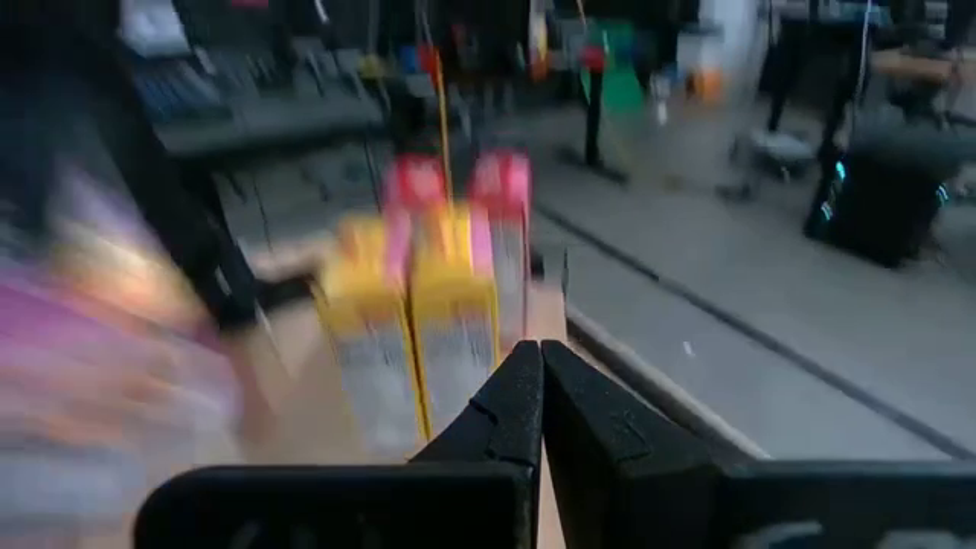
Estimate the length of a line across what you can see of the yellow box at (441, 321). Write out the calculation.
Physical size ≈ 4.1 cm
Opposite edges: (412, 323), (496, 319)
Apparent size = √((496 − 412)² + (323 − 319)²) = 84 px
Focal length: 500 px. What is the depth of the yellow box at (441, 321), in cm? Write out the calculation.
Distance = focal length × physical size / apparent size = 500 × 4.1 / 84 = 24.4 cm
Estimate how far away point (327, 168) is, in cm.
316.6
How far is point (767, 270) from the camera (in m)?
2.31
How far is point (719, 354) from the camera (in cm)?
182.9
